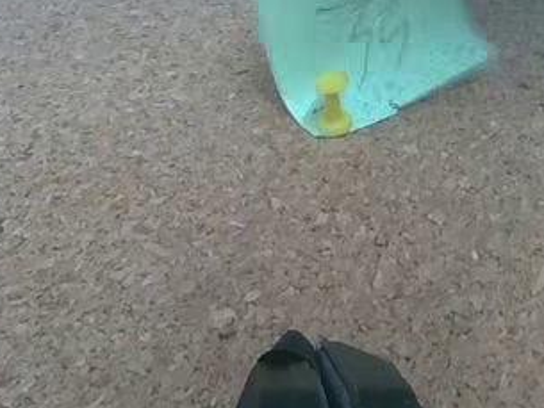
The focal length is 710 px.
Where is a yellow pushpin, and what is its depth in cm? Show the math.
Position in the image: (336, 122)
Endpoints: (335, 72), (335, 136)
Size in pixels = 136 - 72 = 64 px
Actual size ~ 1.4 cm
Distance = focal length * actual size / size in pixels = 710 * 1.4 / 64 = 15.5 cm
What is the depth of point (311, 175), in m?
0.14
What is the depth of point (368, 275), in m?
0.12
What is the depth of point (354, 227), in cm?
13.0
